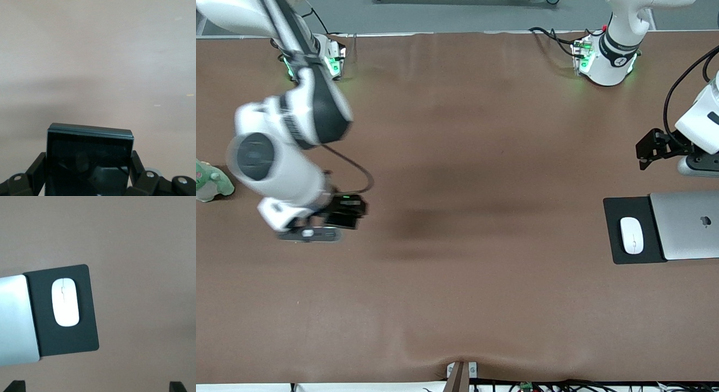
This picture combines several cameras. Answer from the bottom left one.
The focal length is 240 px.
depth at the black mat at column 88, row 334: 58cm.
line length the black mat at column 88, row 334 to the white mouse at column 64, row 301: 10cm.
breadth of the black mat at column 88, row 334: 15cm.
